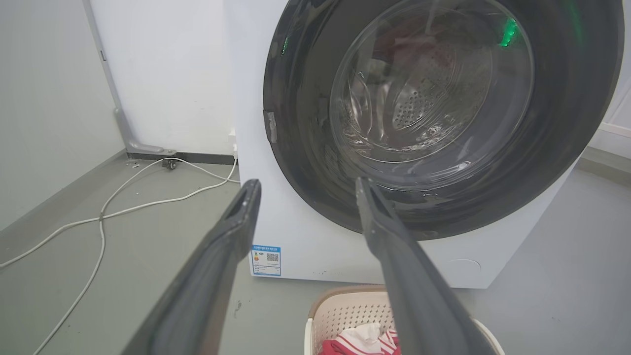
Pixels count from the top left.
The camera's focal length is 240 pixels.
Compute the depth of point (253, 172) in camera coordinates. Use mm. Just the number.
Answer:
434
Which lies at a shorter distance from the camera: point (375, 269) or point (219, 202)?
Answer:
point (375, 269)
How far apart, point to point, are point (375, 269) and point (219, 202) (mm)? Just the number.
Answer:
592
